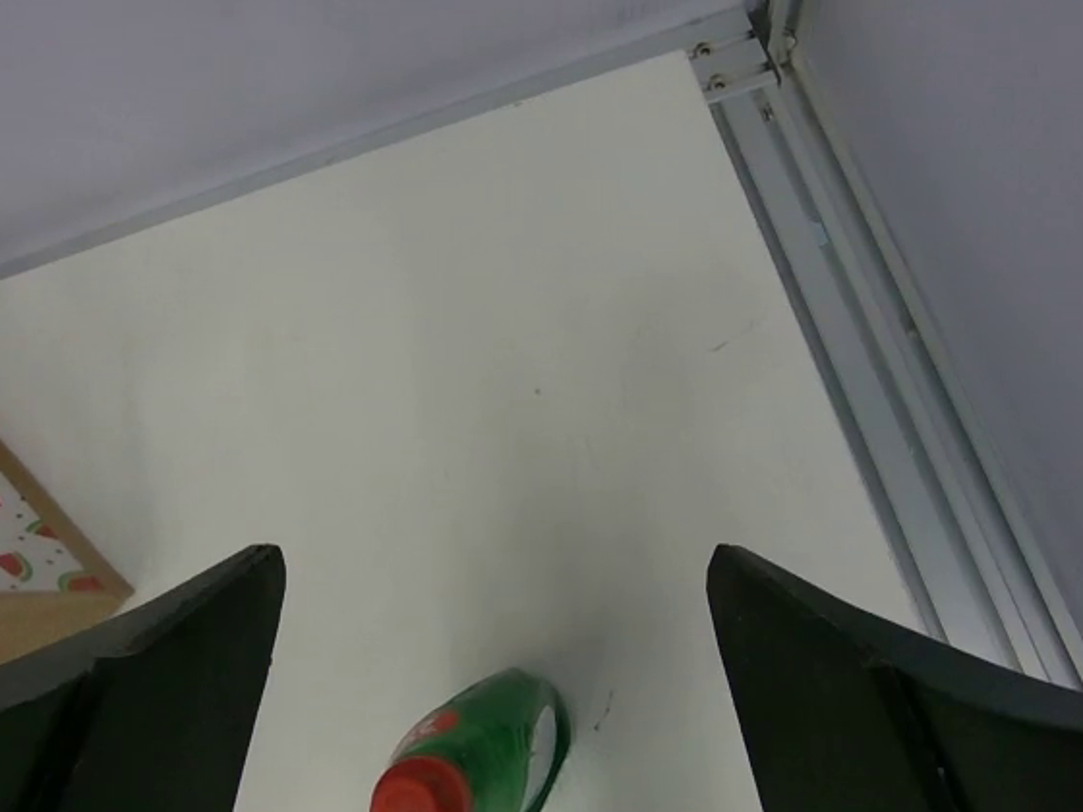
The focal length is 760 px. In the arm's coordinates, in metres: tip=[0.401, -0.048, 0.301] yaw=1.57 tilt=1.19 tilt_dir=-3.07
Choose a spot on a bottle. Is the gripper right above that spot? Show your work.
Bottle: at (468, 778)
Where the gripper would land: (592, 658)
Error right in the picture ~ -0.027 m
Error up in the picture ~ -0.048 m
Picture right, in the arm's axes = (cos(yaw), sin(yaw)) = (cos(1.57), sin(1.57)) = (0.001, 1.000)
Picture up, in the arm's axes = (-sin(yaw), cos(yaw)) = (-1.000, 0.001)
Move = error right * picture right + error up * picture up = -0.027 * (0.001, 1.000) + (-0.048) * (-1.000, 0.001) = (0.048, -0.027) m
New position = tip + move = (0.401, -0.048) + (0.048, -0.027) = (0.449, -0.075) m
Distance to move = sqrt(0.048**2 + (-0.027)**2) = 0.055 m
Lined up (within 0.02 m)? 0.055 >= 0.02, so no
